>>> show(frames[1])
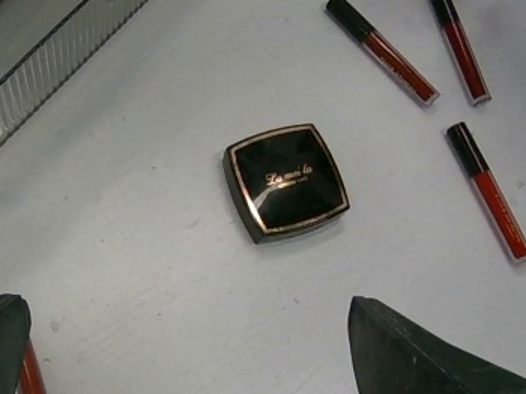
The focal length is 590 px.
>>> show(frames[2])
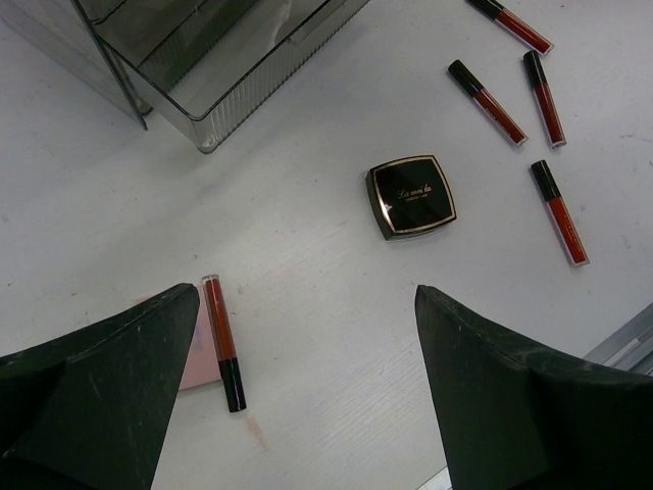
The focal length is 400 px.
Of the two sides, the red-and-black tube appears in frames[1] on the right.
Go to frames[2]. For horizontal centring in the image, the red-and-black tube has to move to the right.
